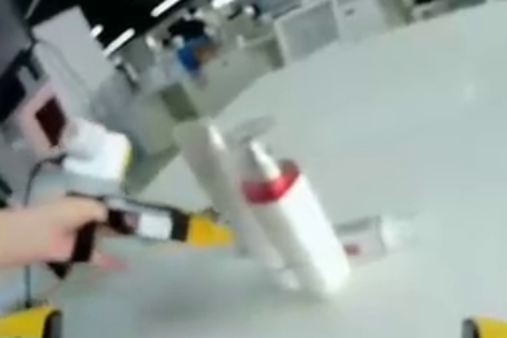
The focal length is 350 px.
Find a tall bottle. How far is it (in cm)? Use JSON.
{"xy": [284, 202], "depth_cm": 23.9}
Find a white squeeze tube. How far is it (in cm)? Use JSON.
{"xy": [201, 144], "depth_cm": 25.7}
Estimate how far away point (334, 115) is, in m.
0.630
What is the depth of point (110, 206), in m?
0.311
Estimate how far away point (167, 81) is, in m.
3.413
